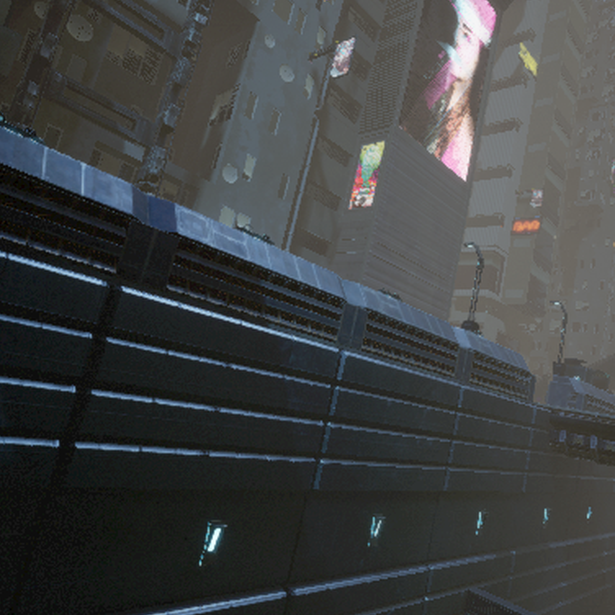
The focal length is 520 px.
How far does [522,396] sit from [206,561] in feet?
49.4

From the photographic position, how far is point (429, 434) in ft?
55.1

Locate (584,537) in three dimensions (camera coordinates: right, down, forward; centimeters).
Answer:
(1494, 1233, 2636)

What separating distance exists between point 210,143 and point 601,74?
71585mm

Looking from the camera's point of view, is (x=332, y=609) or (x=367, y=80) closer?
(x=332, y=609)

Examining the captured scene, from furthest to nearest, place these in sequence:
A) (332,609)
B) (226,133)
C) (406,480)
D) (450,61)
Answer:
(450,61)
(226,133)
(406,480)
(332,609)

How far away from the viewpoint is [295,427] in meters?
12.9

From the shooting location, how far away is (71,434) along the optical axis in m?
9.91

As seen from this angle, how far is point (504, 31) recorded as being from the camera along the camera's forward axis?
6291cm

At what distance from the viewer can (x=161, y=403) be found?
35.1 feet

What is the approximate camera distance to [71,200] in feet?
33.0

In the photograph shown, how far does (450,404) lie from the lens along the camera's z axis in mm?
17156

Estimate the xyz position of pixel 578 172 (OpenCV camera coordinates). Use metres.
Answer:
(39.16, -19.43, 70.30)

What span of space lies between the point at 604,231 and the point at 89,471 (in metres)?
73.6

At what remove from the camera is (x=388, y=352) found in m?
15.7

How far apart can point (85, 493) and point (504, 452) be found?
1529 cm

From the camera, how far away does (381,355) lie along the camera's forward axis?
16.1m

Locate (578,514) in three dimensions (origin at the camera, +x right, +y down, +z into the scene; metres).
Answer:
(14.05, 10.69, 25.41)

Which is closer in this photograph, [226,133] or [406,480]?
[406,480]

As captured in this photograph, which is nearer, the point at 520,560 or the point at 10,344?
the point at 10,344

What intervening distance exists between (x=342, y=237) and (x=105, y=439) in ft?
78.0

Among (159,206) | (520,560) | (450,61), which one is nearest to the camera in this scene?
(159,206)

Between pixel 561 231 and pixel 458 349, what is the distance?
63323 mm
